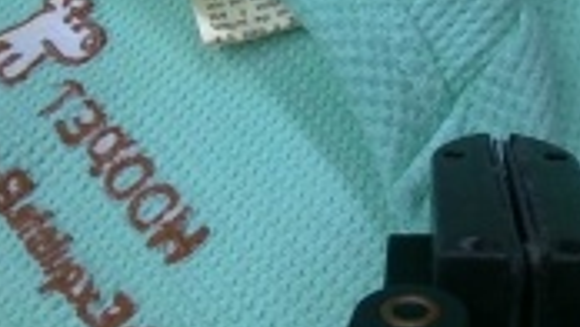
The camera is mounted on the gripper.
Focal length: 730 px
From the camera's point of view, which is nearer: point column 71, row 311 or point column 395, row 325? Reply in plain English. -> Point column 395, row 325 is in front.
Now find how far point column 445, row 185 is from point column 118, row 268. [cm] Reply in plain English. -> Around 4.8 cm, point to point.
What's the length of the vector from point column 395, row 325 to point column 521, row 298 in cm? Reply in plain English. -> Just about 1.5 cm.
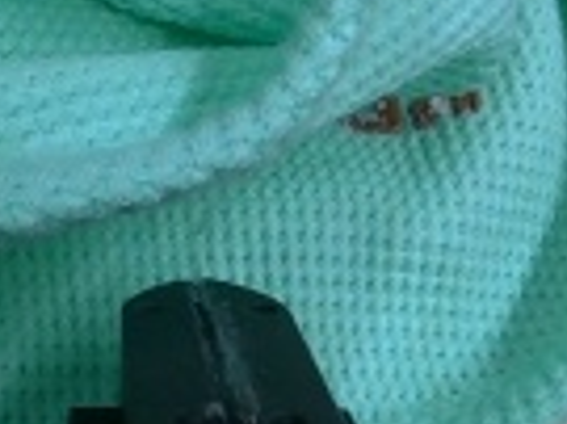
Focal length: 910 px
From the camera's point of view, which is nearer: point column 359, row 203 or point column 312, row 39? Reply in plain English. -> Point column 312, row 39 is in front.
Now find how far point column 157, row 354 is from point column 447, row 384. [cm] Reply in plain English. -> Around 4.2 cm, point to point.
What's the length of the vector from point column 447, row 274 to point column 522, row 346 in cm? Reply in plain English. -> Just about 1.5 cm.
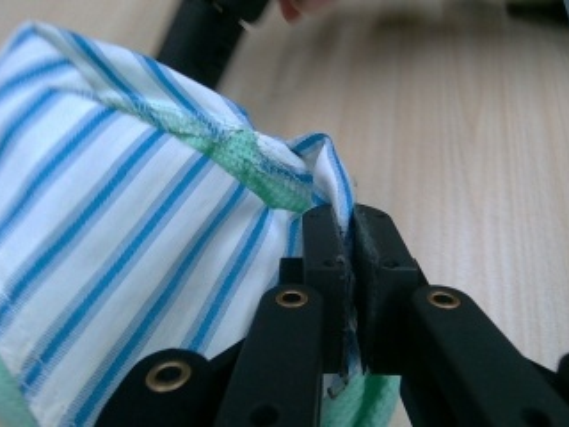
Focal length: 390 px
From the camera's point of view, which is nearer: point column 388, row 360 or point column 56, row 24? Reply in plain English. -> Point column 388, row 360 is in front.
Now find how far point column 308, row 260 is from point column 525, row 285. [cm] Reply in plain English. -> Around 11.3 cm, point to point.
What's the length of the vector from point column 443, row 308 to point column 388, row 360 in cm? Reply in plain English. -> Just about 1.8 cm.
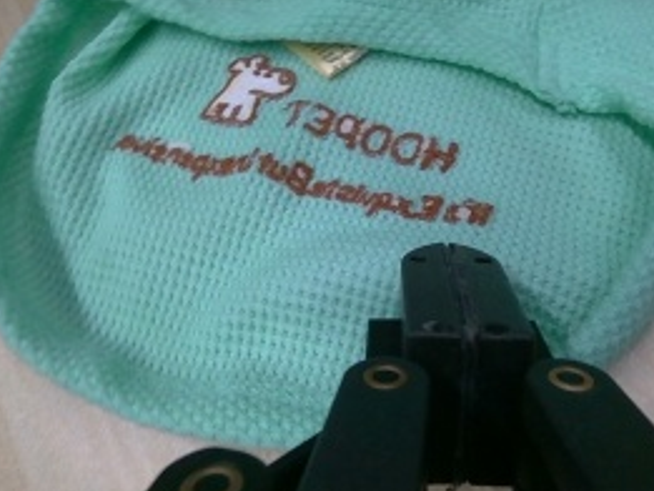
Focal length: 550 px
From the camera's point of view, which is nearer: point column 630, row 442 or point column 91, row 361? Reply in plain English. -> Point column 630, row 442 is in front.
Now find how far point column 630, row 442 is from point column 640, row 369. [cm] Reply in plain English. -> Around 4.9 cm, point to point.
What's the length of the vector from point column 209, row 306 to point column 241, row 359 in cm? Reply in plain English. -> Just about 1.2 cm.
